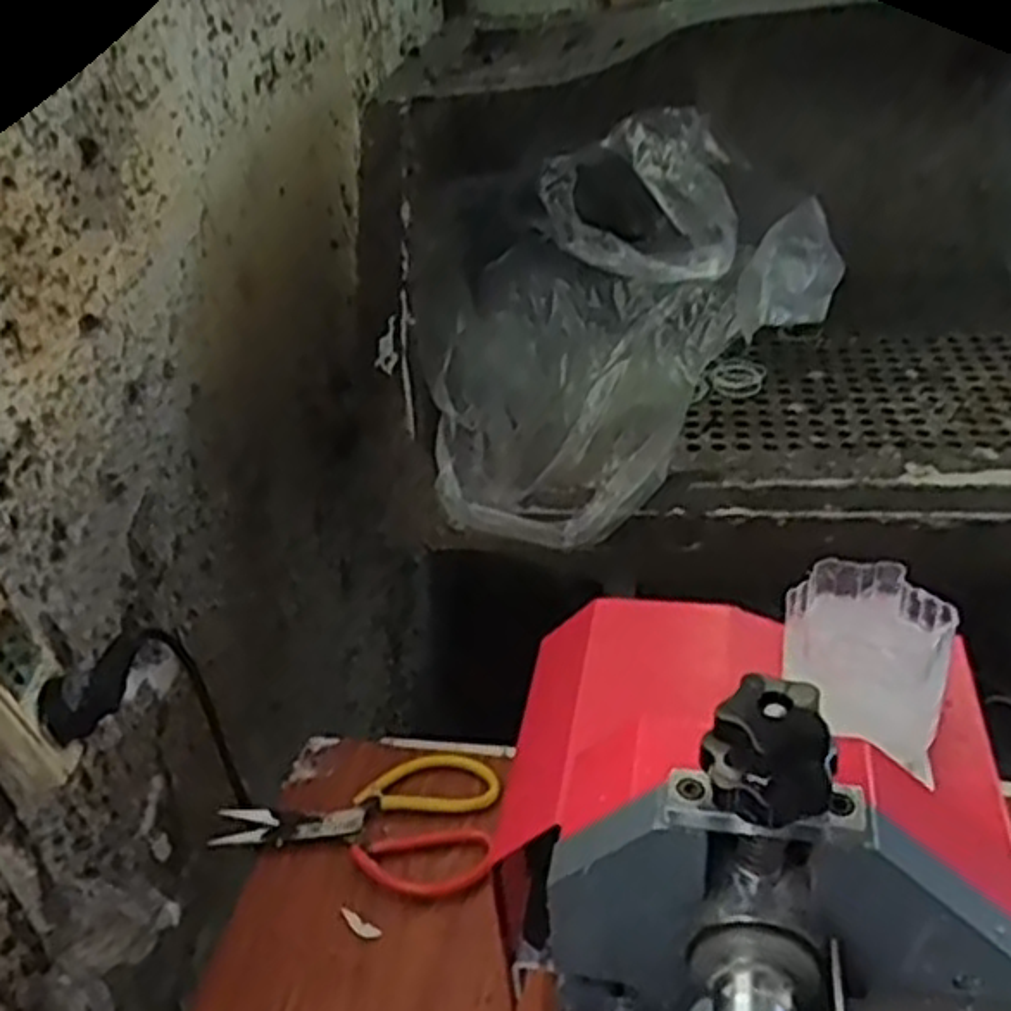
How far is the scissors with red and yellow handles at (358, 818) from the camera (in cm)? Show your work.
Endpoints: (219, 811), (490, 850)
Physical size ≈ 19.3 cm
Size in pixels = sqrt((490 - 219)^2 + (850 - 811)^2) = 274 px
Focal length ≈ 1050 px
Distance = focal length * physical size / size in pixels = 1050 * 19.3 / 274 = 74.0 cm
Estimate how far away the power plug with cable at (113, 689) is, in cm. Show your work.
Endpoints: (37, 714), (246, 787)
Physical size ≈ 14.1 cm
Size in pixels = sqrt((246 - 37)^2 + (787 - 714)^2) = 221 px
Distance = focal length * physical size / size in pixels = 1050 * 14.1 / 221 = 67.0 cm
